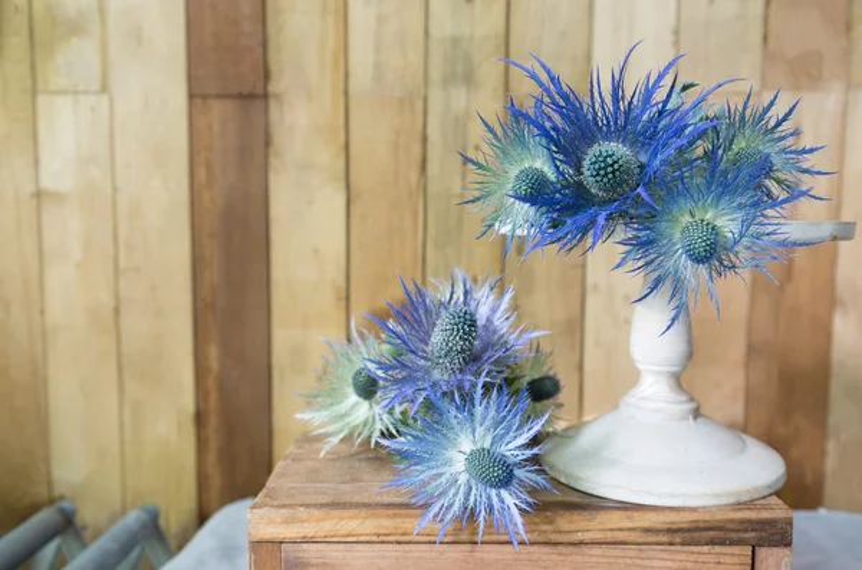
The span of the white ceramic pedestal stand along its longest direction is 16.7 cm.
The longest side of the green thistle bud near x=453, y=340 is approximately 3.2 cm.
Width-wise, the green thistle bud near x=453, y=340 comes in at 2.0 cm.
